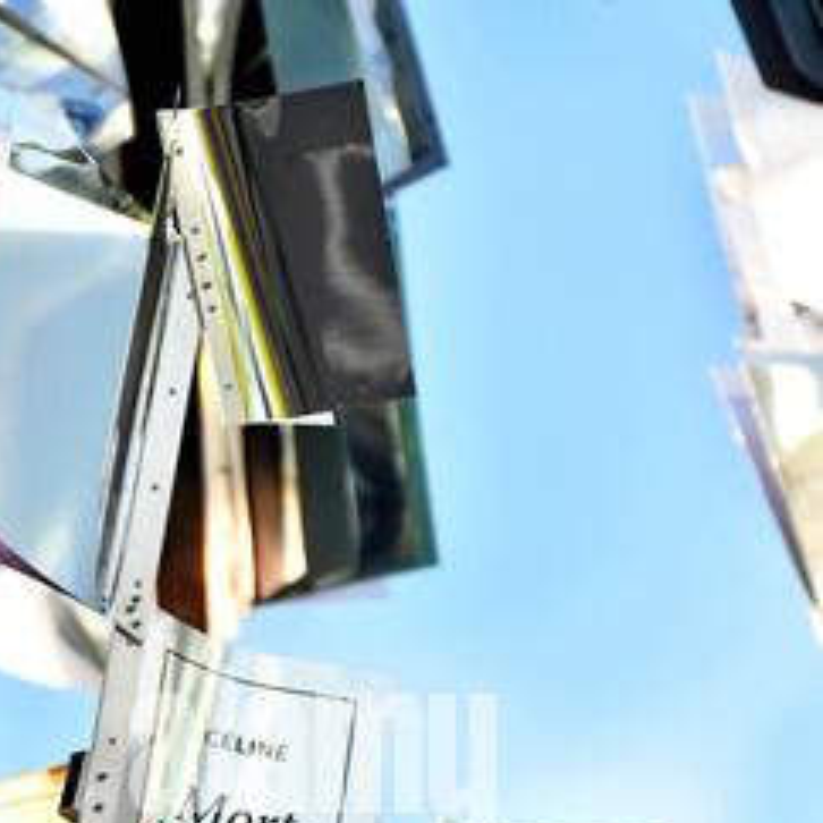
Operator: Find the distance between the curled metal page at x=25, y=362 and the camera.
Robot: 2.06 metres
